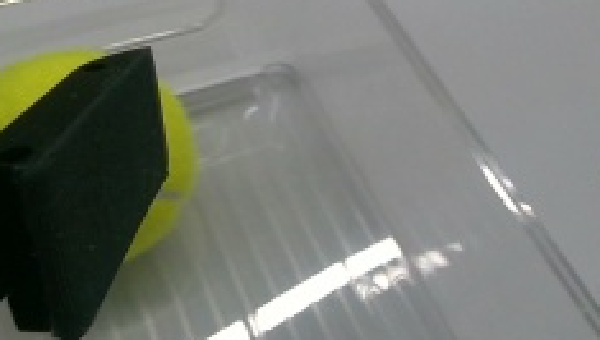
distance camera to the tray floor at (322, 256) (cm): 20.4
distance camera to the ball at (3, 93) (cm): 16.2
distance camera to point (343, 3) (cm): 23.9
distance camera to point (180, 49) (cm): 24.6
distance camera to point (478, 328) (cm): 19.7
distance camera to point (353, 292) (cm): 19.8
